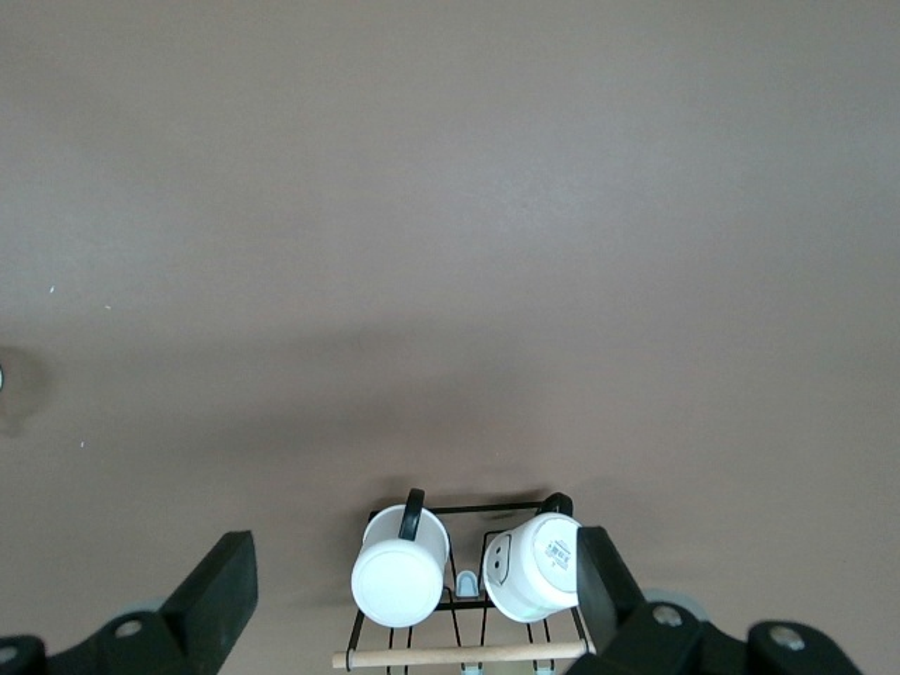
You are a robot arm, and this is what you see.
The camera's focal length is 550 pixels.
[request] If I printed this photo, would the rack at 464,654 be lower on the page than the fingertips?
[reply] Yes.
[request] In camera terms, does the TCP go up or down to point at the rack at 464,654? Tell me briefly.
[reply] Down.
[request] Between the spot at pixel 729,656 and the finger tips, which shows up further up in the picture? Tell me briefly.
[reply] The finger tips are further up in the picture.
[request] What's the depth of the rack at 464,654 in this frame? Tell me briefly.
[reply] Roughly 48.9 cm.
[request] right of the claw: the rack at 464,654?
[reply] Yes
